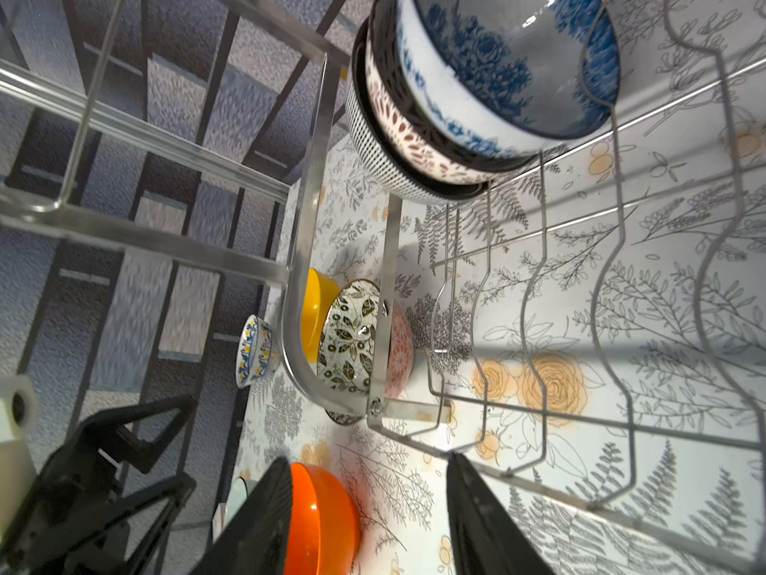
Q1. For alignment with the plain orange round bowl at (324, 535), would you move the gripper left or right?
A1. left

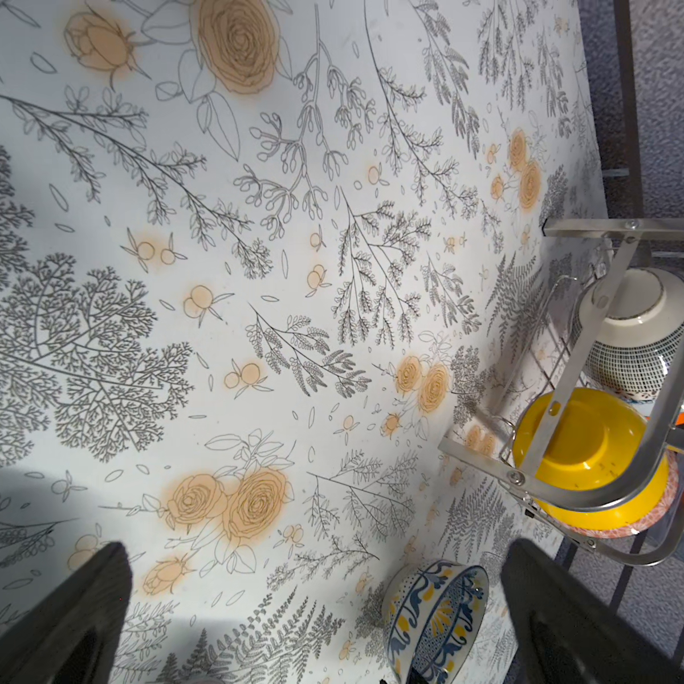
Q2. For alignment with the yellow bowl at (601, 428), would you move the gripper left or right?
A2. right

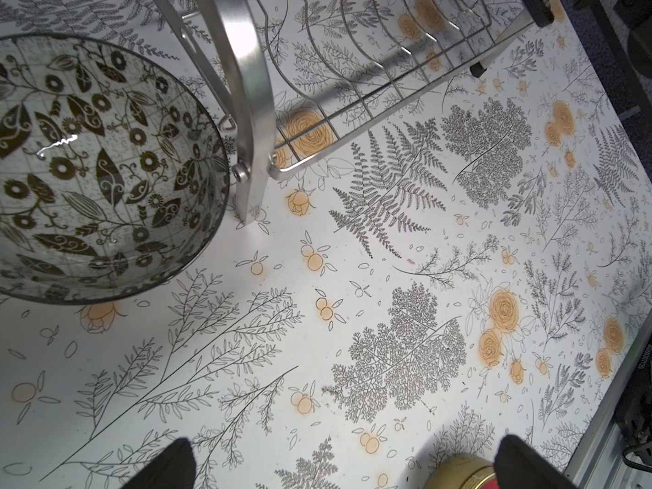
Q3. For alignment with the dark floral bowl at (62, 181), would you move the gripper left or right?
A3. left

